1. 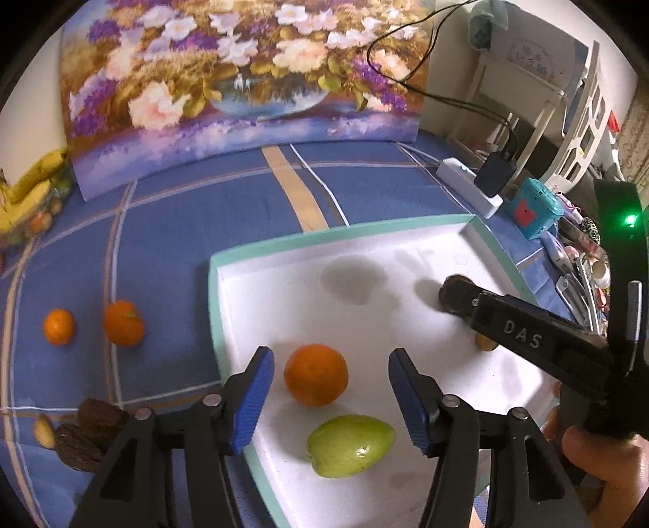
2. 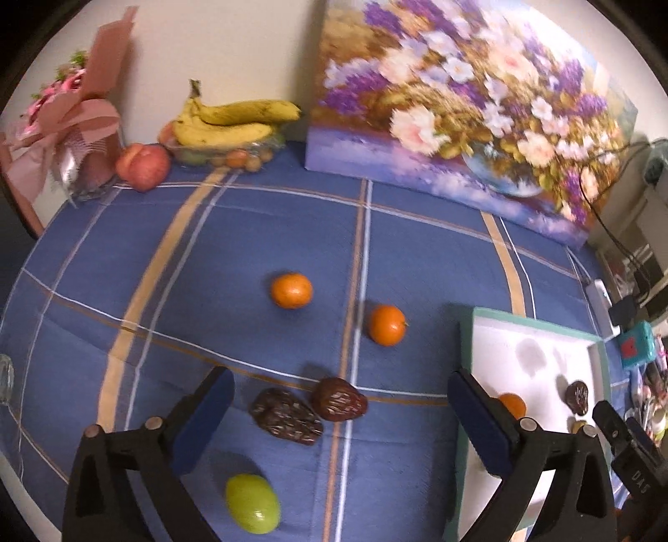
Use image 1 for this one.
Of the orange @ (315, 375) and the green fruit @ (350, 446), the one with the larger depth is the orange.
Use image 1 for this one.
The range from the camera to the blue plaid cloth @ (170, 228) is 20.9 cm.
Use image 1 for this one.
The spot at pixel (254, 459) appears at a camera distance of 10.9 cm.
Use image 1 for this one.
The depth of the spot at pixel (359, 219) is 24.8 cm.
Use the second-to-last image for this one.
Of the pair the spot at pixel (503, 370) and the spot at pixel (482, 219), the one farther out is the spot at pixel (482, 219).
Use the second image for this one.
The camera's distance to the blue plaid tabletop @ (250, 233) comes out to 27.4 cm.
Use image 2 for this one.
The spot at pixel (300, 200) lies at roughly 31.0 cm from the camera.
